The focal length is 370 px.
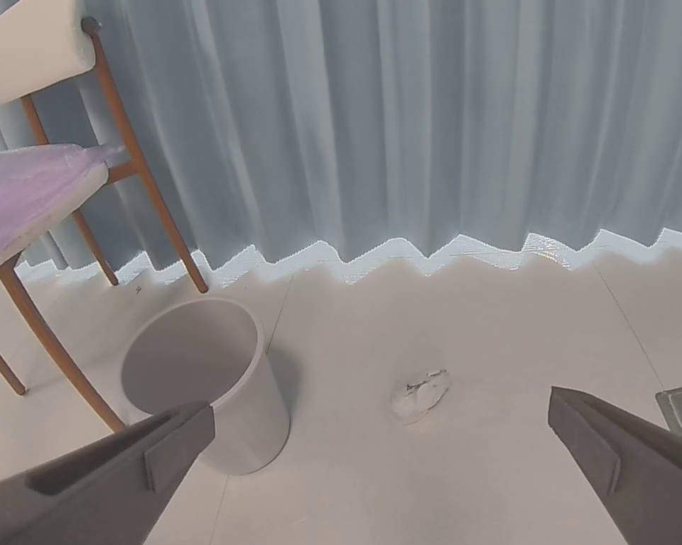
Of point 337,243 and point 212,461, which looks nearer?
point 212,461

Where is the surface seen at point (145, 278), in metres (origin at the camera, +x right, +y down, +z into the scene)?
(-0.603, 0.028, 1.091)

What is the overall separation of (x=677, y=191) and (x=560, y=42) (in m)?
0.554

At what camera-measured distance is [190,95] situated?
783 mm

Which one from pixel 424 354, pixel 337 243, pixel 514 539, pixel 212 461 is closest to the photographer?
pixel 514 539

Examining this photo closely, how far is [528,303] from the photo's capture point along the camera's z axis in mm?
773

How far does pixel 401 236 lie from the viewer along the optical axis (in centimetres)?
102.0

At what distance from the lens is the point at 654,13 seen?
469mm

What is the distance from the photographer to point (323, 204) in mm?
949

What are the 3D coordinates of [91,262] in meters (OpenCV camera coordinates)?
(-0.871, -0.016, 1.179)

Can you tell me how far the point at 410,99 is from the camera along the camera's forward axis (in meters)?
0.716

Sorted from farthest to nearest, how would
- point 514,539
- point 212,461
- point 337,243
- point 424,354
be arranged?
point 337,243
point 424,354
point 212,461
point 514,539

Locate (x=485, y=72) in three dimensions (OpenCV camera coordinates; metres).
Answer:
(0.296, -0.413, 0.659)

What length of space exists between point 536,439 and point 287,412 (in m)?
0.441

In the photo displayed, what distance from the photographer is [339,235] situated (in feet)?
3.046

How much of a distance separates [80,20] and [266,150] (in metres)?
0.471

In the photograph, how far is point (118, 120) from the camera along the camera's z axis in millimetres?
679

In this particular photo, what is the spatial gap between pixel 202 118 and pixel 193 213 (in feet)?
0.797

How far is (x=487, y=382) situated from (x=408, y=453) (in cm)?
20.1

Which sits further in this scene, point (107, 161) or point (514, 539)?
point (107, 161)

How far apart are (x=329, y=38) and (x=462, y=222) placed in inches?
22.64

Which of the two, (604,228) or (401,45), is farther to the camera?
(604,228)

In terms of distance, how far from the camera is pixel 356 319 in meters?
0.834
